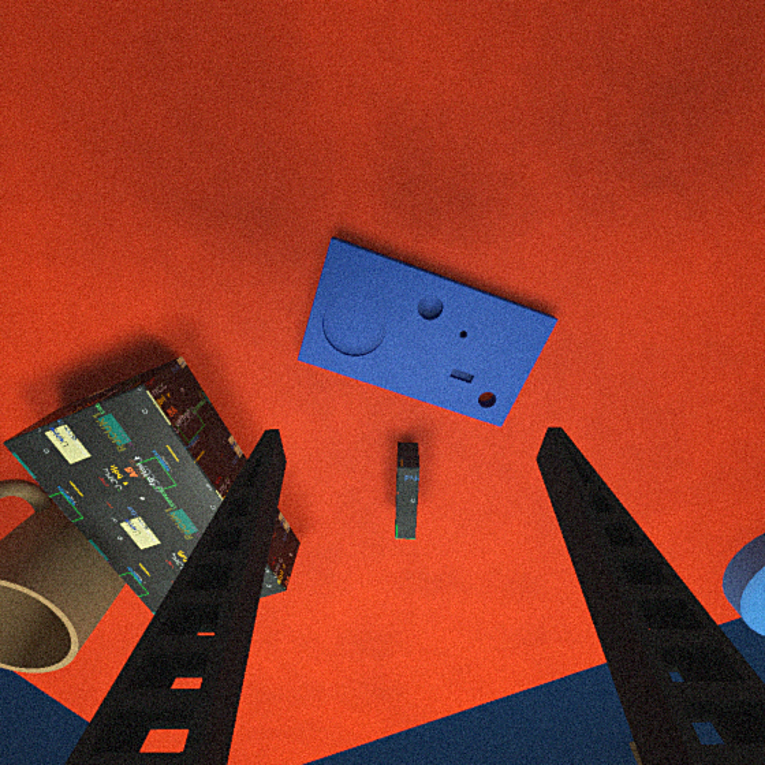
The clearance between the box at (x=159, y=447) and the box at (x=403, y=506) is 7.2 cm.
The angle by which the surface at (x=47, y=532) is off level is 89°.
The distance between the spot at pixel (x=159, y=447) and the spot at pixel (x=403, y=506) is 13.5 cm.
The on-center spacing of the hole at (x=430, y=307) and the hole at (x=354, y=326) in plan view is 4.0 cm.
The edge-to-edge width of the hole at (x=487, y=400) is 1.0 cm.
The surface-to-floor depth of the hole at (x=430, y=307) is 0.7 cm.
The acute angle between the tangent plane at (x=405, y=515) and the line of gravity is 90°.
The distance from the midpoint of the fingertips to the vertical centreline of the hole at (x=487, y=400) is 5.5 cm.
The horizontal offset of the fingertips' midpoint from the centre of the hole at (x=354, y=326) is 3.0 cm.
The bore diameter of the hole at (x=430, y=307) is 1.3 cm.
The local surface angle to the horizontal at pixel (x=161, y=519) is 0°.
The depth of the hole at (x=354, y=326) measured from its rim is 0.3 cm.
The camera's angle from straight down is 24°.
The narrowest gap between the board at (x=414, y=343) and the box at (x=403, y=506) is 3.0 cm.
